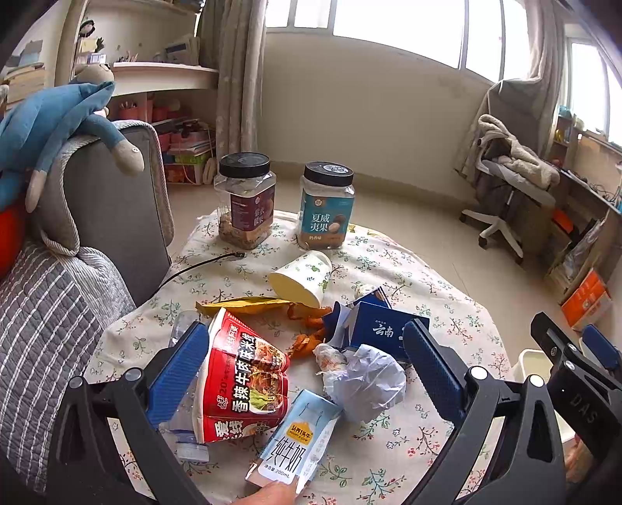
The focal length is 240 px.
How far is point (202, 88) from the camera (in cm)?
101.3
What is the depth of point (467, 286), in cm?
87.9
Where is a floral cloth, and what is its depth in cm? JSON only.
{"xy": [404, 435], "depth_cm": 20.9}
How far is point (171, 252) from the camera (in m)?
0.90
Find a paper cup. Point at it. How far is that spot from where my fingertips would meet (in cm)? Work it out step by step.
Where the fingertips would meet: pixel (305, 319), depth ≈ 13.1 cm
Paper cup: pixel (301, 281), depth ≈ 33.6 cm
Ahead = object depth - fingertip depth = 33.6 - 13.1 = 20.5 cm
Right of the fingertips ≈ -0.6 cm
Down from the fingertips ≈ -0.1 cm
Total distance = √(ahead² + right² + down²) = √(20.5² + (-0.6)² + (-0.1)²) = 20.5 cm
